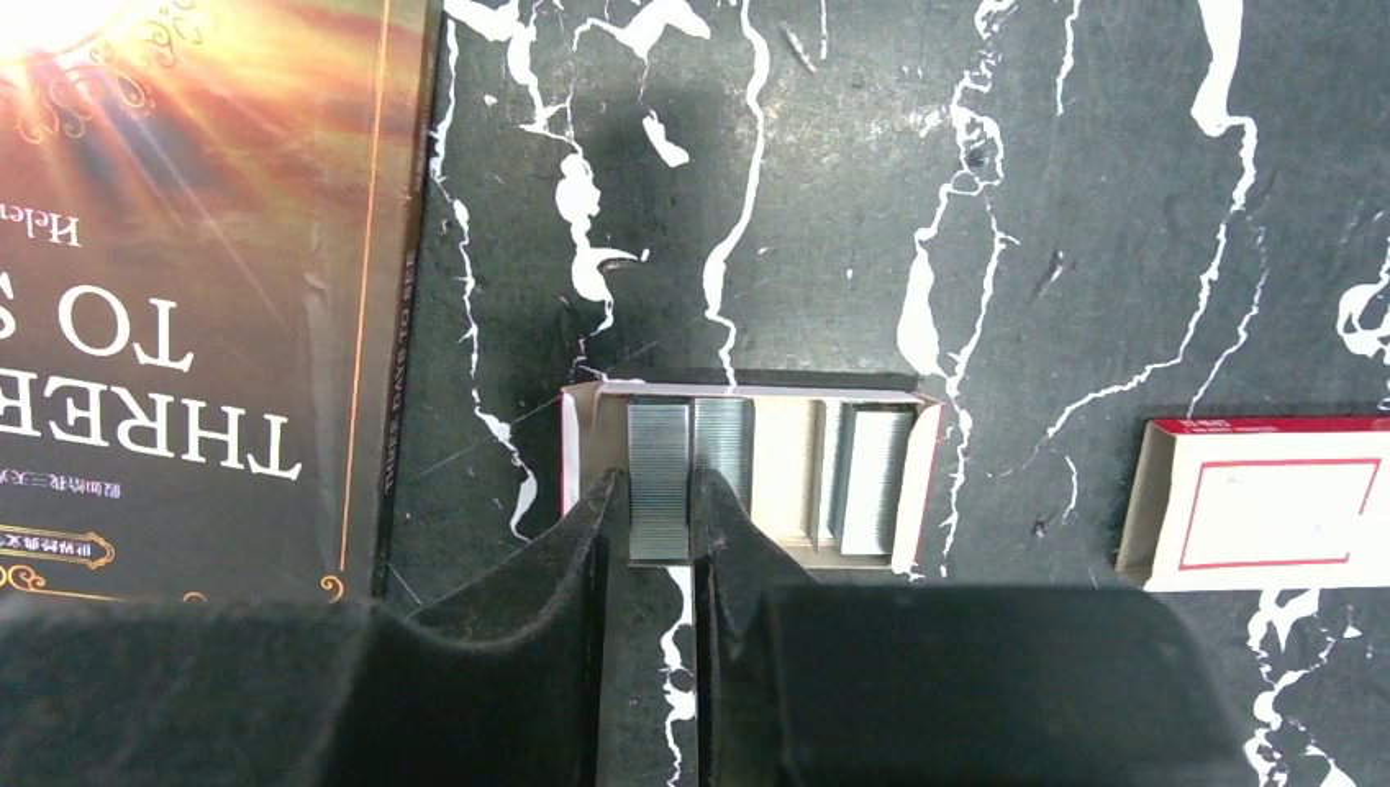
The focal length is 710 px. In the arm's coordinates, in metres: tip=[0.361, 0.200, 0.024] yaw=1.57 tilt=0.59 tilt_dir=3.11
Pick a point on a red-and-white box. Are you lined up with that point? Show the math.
Red-and-white box: pixel (1261, 491)
Spot straight below the gripper: (659, 483)
Offset right in the picture: about 0.132 m
Offset up in the picture: about -0.004 m
Picture right, in the arm's axes = (cos(yaw), sin(yaw)) = (cos(1.57), sin(1.57)) = (0.001, 1.000)
Picture up, in the arm's axes = (-sin(yaw), cos(yaw)) = (-1.000, 0.001)
Move = offset right * picture right + offset up * picture up = 0.132 * (0.001, 1.000) + (-0.004) * (-1.000, 0.001) = (0.004, 0.132) m
Target = tip + move = (0.361, 0.200) + (0.004, 0.132) = (0.365, 0.332) m
Length of the move = sqrt(0.004^2 + 0.132^2) = 0.132 m
Lined up (within 0.02 m)? 0.132 >= 0.02, so no
